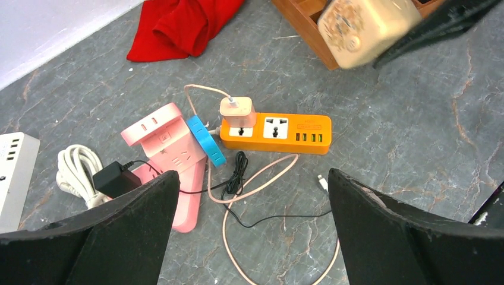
Is the plug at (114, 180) lost if only the right half of the frame is kept?
Yes

Pushing the orange socket strip away from the plug: left or right, camera view?
Right

